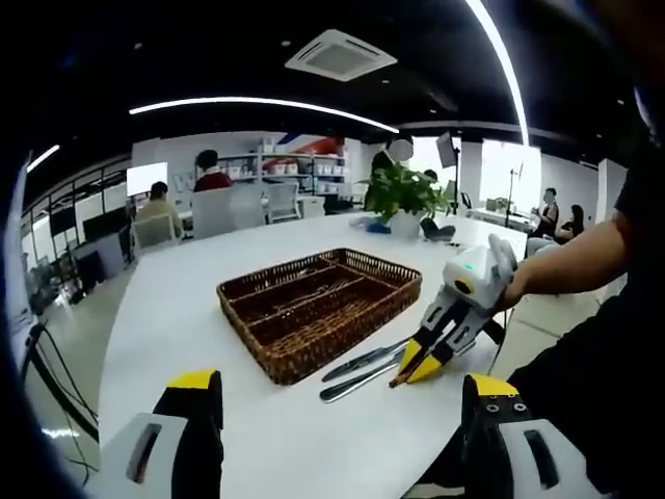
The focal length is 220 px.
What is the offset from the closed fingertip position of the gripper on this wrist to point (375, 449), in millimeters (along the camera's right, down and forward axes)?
(34, 130, 39)

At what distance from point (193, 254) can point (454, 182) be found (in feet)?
7.13

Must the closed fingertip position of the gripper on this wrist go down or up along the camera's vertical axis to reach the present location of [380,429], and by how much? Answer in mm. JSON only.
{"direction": "down", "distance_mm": 121}

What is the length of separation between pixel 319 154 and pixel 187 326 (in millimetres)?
6109

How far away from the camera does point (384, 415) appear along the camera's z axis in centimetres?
20.4

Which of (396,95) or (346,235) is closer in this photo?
(346,235)

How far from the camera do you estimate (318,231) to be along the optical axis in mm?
1028

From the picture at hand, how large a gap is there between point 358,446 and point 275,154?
19.116 ft

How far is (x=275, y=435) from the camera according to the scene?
0.17 metres

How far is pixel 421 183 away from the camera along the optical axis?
0.77 m

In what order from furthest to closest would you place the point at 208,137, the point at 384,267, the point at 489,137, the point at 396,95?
the point at 208,137, the point at 489,137, the point at 396,95, the point at 384,267

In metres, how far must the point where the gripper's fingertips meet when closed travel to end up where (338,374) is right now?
0.16

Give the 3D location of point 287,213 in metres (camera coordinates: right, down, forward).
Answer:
(-0.844, -0.815, 3.095)

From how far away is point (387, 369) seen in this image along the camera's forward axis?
271 mm

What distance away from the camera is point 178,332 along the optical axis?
0.31 meters

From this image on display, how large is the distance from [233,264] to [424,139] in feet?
17.92

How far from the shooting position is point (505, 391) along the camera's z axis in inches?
2.52

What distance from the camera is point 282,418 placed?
19.5 centimetres

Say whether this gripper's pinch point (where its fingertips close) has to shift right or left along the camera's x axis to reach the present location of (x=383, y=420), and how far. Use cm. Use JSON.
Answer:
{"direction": "right", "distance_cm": 4.6}

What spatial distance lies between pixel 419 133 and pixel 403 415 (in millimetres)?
5831

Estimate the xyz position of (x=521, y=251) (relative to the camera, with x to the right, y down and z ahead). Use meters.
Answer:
(0.887, -0.090, 0.837)

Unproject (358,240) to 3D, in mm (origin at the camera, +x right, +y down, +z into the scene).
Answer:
(58, -114, 879)

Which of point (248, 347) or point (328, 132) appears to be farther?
point (328, 132)

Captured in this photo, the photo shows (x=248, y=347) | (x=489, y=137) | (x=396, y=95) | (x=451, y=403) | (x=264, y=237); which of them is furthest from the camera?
(x=489, y=137)

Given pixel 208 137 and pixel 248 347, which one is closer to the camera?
pixel 248 347

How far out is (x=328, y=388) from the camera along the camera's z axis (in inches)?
9.49

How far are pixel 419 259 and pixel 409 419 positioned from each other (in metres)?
0.55
